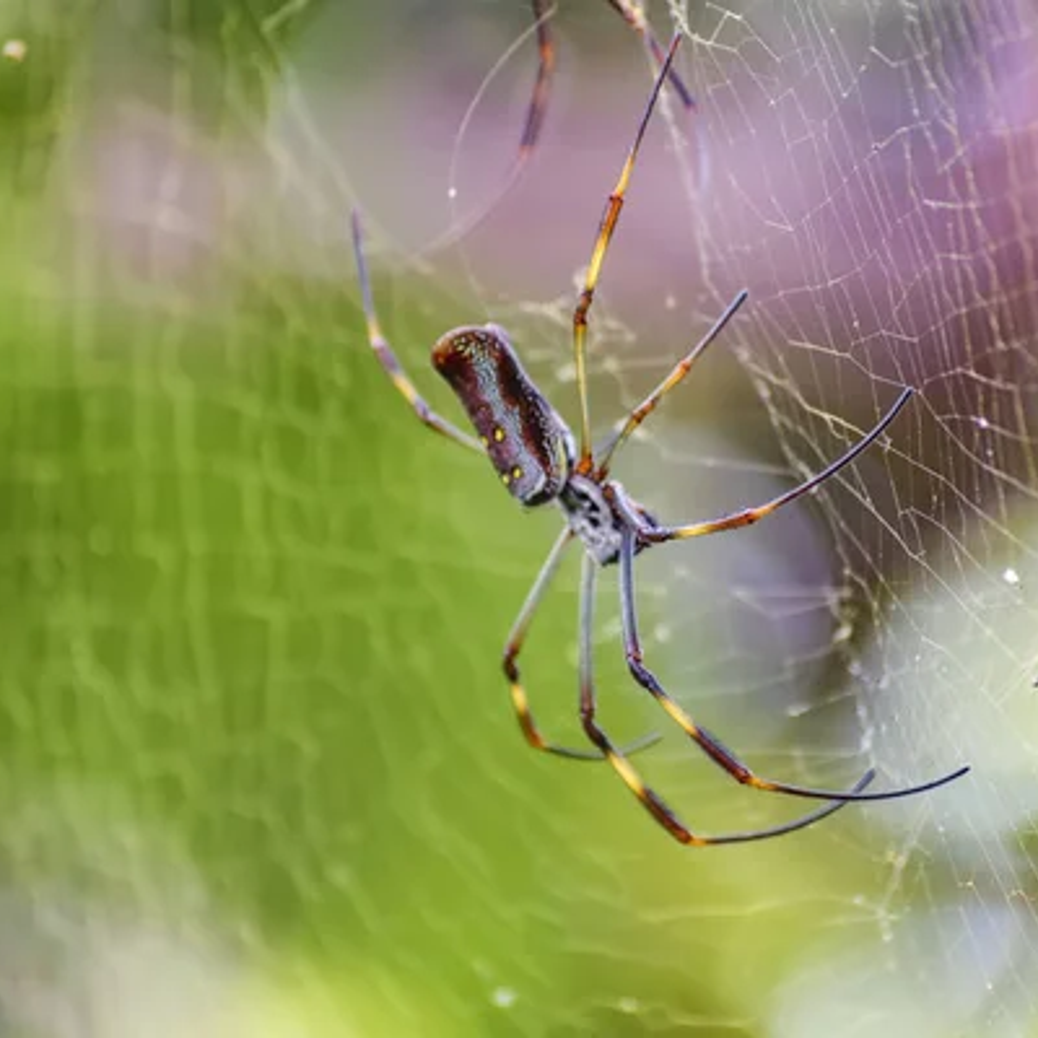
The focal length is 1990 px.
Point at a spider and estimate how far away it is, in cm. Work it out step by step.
Position in the image: (600, 509)
Edge pixels: (359, 221), (748, 836)
Size in pixels = √((748 - 359)² + (836 - 221)²) = 728 px
True size ≈ 7.6 cm
Depth = focal length × true size / size in pixels = 1990 × 7.6 / 728 = 20.8 cm
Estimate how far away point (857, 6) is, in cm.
18.5
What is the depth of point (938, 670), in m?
0.200
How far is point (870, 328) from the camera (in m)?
0.184
